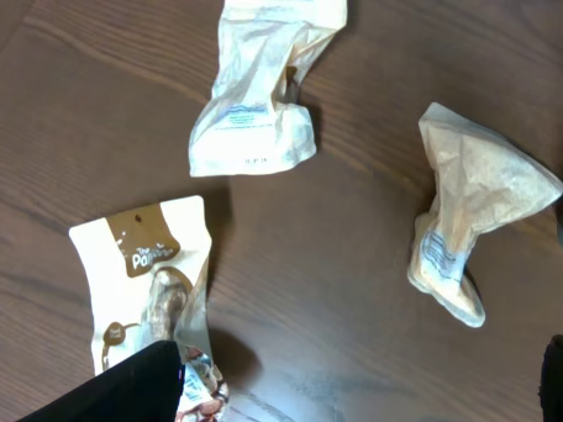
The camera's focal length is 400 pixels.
**Question:** Could the gripper sweep through the whole right half of the photo and hit the cream packet located at column 496, row 186?
**Answer:** yes

**Question:** If the gripper must move toward the white pouch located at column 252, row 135, should it shift left or right in the camera image?
**Answer:** left

**Question:** If you walked around to the far side and faced the camera, would the tan packet located at column 142, row 247 be on your right or left relative to the white pouch?
**Answer:** right

**Question:** From the camera's angle, does the tan packet located at column 142, row 247 head right if it's pushed at the cream packet located at column 496, row 186?
**Answer:** yes

**Question:** Going from the bottom of the image toward the top, which do you get to later: the tan packet located at column 142, row 247 or the white pouch?
**Answer:** the white pouch

